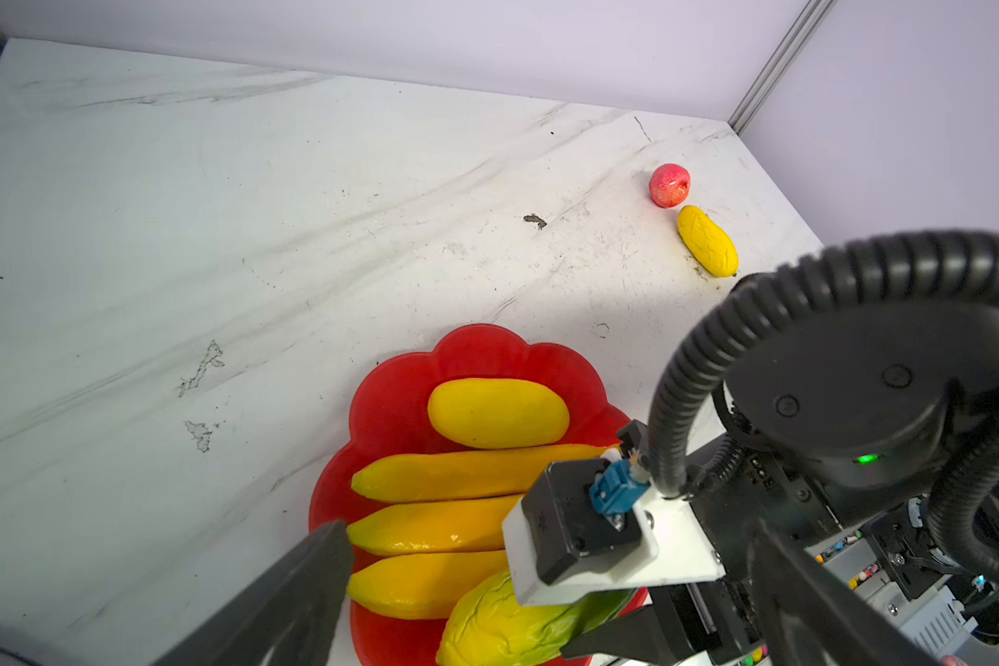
**Question:** what's the side-to-side gap from the fingers to the green-yellow mango at column 509, row 637
a: left: 0.020m b: right: 0.020m
**Answer:** a

**Question:** Identify whether the end effector should move up or down in the wrist image to point at the green-yellow mango at column 509, row 637.
a: up b: down
**Answer:** b

**Question:** If the hand keeps moving straight where it points, how far until the fingertips are level with the green-yellow mango at column 509, row 637?
a: 0.056m b: 0.029m
**Answer:** a

**Question:** Give the horizontal offset in the image from the fingertips to the yellow mango at column 496, row 412.
a: right: 0.041m b: left: 0.041m
**Answer:** b

**Question:** I want to know how far the yellow mango at column 496, row 412 is from the camera.
a: 0.540m b: 0.322m
**Answer:** b

